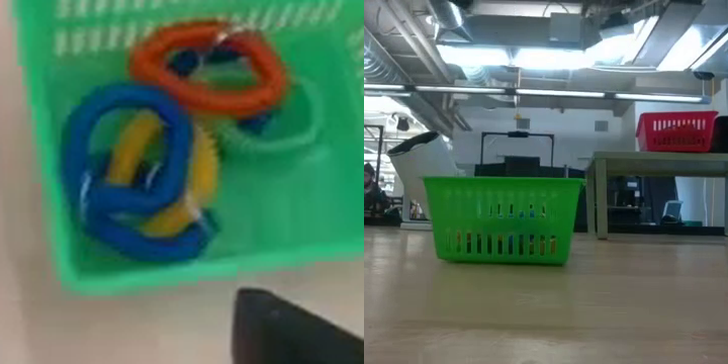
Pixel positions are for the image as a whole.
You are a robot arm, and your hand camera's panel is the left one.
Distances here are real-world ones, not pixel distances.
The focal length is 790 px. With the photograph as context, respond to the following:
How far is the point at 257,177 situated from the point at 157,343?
3.04 inches

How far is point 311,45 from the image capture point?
344 millimetres

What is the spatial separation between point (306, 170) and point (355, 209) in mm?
24

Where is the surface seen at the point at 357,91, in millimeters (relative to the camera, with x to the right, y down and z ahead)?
(69, -37, 342)

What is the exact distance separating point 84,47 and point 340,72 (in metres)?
0.11

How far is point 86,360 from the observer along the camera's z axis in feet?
0.94

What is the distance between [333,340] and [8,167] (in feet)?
0.74

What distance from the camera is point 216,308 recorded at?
30.4cm

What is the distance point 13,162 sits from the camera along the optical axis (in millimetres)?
303

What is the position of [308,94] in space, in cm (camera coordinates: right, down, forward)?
(4.9, -3.5, 33.3)

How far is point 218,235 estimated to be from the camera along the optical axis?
31.2cm

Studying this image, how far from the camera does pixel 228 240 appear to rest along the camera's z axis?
31.3 centimetres

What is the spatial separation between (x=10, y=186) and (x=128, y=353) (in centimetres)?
7.7

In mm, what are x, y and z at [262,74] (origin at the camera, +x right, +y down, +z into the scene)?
(29, -42, 318)

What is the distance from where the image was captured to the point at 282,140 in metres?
0.32

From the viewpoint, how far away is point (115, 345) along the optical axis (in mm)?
292

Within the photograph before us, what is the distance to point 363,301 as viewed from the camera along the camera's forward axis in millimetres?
318
